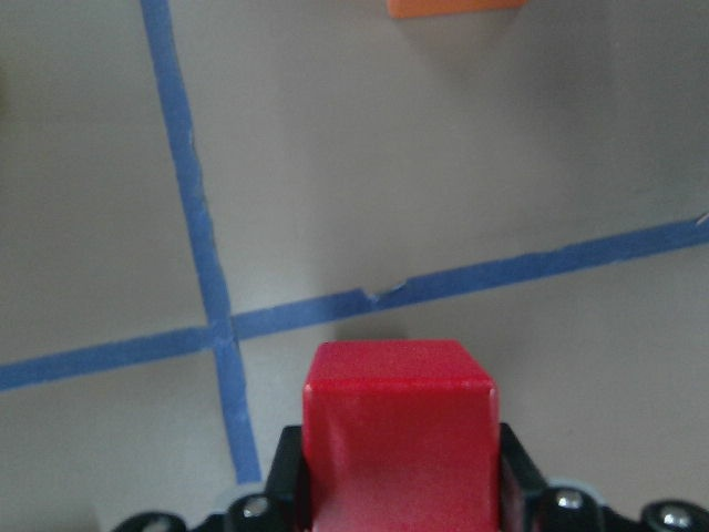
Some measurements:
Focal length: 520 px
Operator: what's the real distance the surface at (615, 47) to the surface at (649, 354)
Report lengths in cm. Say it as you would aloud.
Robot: Eleven centimetres.
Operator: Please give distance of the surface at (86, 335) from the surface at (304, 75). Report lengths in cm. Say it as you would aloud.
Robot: Thirteen centimetres.
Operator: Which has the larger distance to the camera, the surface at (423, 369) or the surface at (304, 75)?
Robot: The surface at (304, 75).
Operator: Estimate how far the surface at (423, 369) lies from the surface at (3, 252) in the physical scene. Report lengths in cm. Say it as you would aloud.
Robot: Sixteen centimetres.
